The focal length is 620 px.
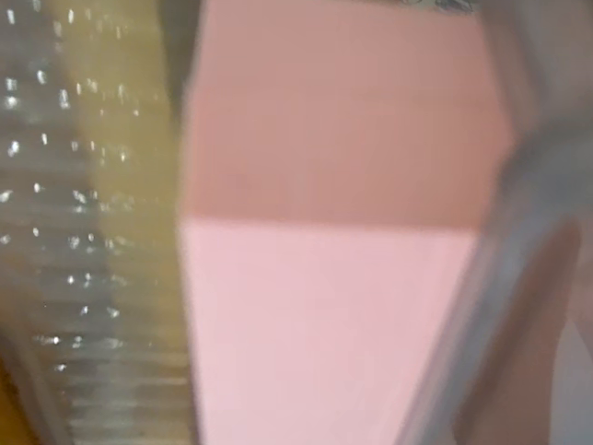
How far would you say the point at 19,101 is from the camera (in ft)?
0.229

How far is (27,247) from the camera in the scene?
0.262ft

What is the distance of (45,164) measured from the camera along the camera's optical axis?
7.5cm

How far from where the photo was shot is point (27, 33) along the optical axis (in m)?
0.065

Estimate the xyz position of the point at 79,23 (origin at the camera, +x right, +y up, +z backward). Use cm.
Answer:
(-1.9, 1.6, -6.4)

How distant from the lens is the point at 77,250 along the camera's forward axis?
0.080 metres

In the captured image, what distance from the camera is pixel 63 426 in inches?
4.28

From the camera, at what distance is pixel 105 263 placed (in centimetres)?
8.1

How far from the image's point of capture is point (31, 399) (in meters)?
0.104

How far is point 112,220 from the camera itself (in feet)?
0.250
